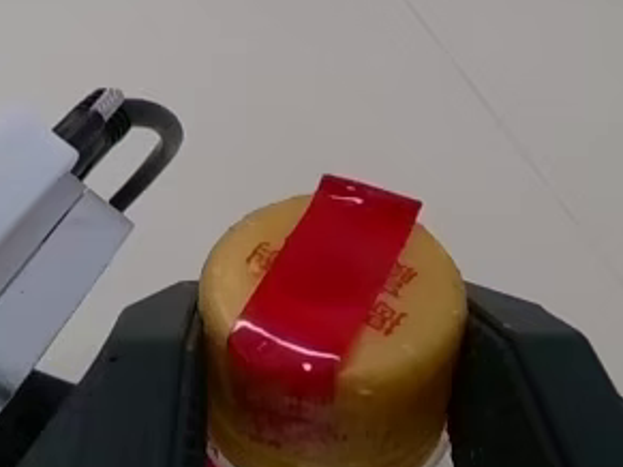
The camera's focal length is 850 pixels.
The distance separating the spot at pixel x=206, y=395 and the cap seen at x=332, y=300 is roughly 17 millimetres.
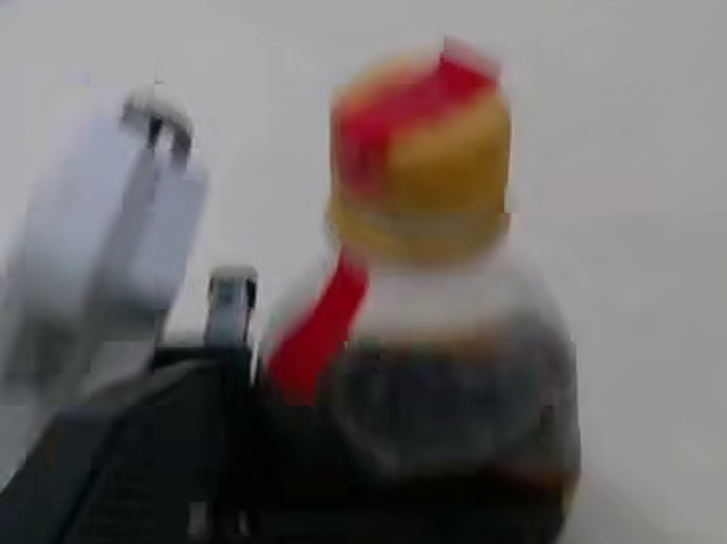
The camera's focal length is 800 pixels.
The distance separating the spot at pixel x=404, y=137 and the yellow-orange cap seen at x=420, y=149 is roughly 3 millimetres.
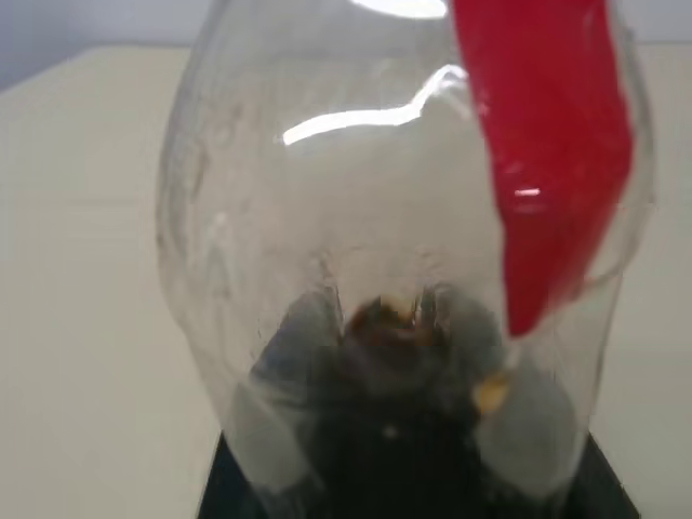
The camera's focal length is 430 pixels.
The distance separating the spot at pixel x=282, y=456 and the spot at pixel x=514, y=426 is roughly 46 millimetres.
